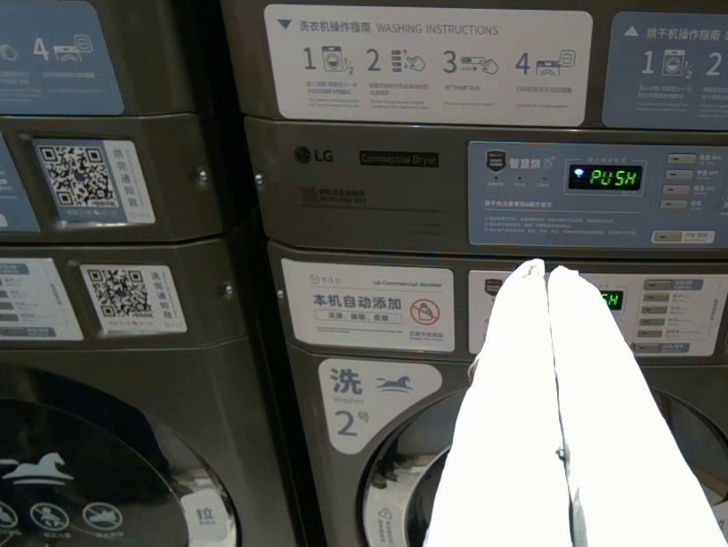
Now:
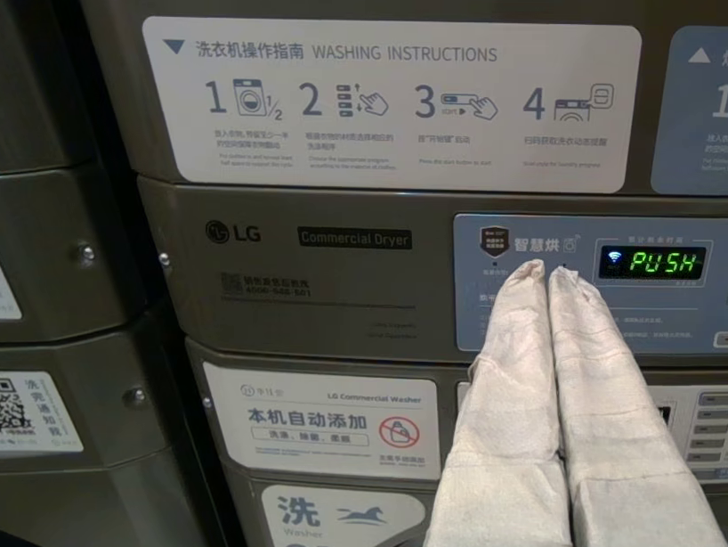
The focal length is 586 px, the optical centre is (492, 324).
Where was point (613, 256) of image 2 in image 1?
[578, 172]
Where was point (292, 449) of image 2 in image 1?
[344, 327]
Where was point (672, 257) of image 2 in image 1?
[619, 174]
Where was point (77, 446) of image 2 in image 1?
[183, 328]
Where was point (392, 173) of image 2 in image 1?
[426, 112]
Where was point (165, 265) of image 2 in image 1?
[258, 184]
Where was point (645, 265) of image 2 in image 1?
[601, 179]
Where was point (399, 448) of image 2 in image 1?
[424, 325]
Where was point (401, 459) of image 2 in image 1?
[426, 334]
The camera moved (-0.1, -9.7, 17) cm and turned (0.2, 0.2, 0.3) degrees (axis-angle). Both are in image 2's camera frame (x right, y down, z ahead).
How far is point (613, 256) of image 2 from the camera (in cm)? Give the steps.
Same point in image 1: (578, 172)
Lens distortion: small
With the camera's turn undone = (578, 172) rotated by (-0.2, -0.2, -0.3) degrees = (575, 174)
Parallax in y = 174 − 256 = -82 px
Pixels from centre = 174 − 324 = -150 px
Depth = (focal length × move down − pixels from centre × move ahead) ÷ parallax = (586 × (-9.7) − (-150) × 17) ÷ (-82) = (-5684.2 − (-2550)) ÷ (-82) = -3134.2 ÷ (-82) = 38.2 cm
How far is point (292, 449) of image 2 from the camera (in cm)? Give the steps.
Same point in image 1: (344, 327)
Lens distortion: small
With the camera's turn undone = (344, 327) rotated by (-0.2, -0.2, -0.3) degrees = (342, 330)
Parallax in y = 330 − 449 = -119 px
Pixels from centre = 330 − 324 = 6 px
Depth = (focal length × move down − pixels from centre × move ahead) ÷ parallax = (586 × (-9.7) − 6 × 17) ÷ (-119) = (-5684.2 − 102) ÷ (-119) = -5786.2 ÷ (-119) = 48.6 cm
